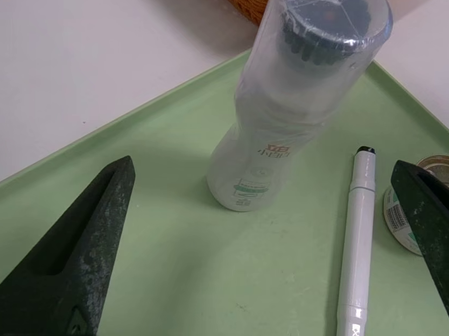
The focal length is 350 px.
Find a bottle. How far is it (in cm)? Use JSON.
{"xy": [325, 28], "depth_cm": 9.9}
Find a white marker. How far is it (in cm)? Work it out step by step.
Position in the image: (351, 313)
Edge pixels: (343, 253), (370, 256)
Span in pixels = sqrt((370 - 343)^2 + (256 - 253)^2) = 27 px
Actual span: about 1.7 cm
Distance = focal length * actual span / span in pixels = 350 * 1.7 / 27 = 22.0 cm
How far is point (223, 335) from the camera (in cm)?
20.0
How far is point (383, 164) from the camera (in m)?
0.271
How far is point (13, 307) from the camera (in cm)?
6.6
